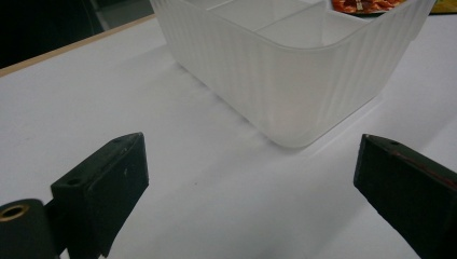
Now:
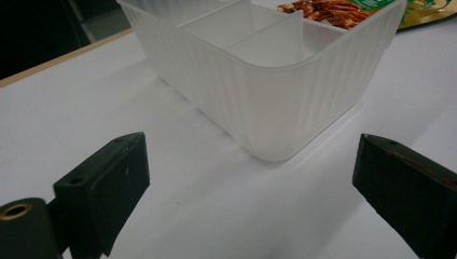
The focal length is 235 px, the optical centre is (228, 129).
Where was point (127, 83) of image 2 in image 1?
[146, 68]
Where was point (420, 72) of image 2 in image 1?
[444, 69]
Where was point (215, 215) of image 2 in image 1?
[232, 196]
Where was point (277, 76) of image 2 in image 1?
[307, 57]
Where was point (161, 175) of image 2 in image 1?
[179, 156]
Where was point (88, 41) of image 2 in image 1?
[102, 29]
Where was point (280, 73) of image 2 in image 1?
[310, 55]
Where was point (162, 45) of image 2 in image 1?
[185, 29]
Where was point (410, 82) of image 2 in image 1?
[432, 78]
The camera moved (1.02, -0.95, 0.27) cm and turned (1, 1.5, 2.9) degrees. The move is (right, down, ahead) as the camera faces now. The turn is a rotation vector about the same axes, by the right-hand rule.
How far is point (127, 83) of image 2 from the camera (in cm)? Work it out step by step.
Match in image 1: (146, 68)
Lens distortion: small
Without the rotation = (146, 68) rotated by (-1, -1.5, -2.9) degrees = (136, 76)
Parallax in x = 136 - 127 = 9 px, too small to triangulate
Estimated depth ≈ 29.3 cm
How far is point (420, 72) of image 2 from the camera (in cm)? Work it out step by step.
Match in image 1: (444, 69)
Lens distortion: small
Without the rotation = (444, 69) rotated by (-1, -1.5, -2.9) degrees = (429, 64)
Parallax in x = 429 - 420 = 9 px, too small to triangulate
Estimated depth ≈ 24.0 cm
